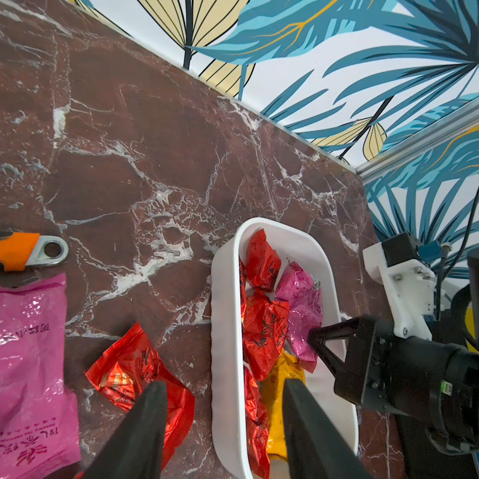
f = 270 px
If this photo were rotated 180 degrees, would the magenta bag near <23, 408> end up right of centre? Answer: yes
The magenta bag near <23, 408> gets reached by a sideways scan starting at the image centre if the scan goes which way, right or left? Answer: left
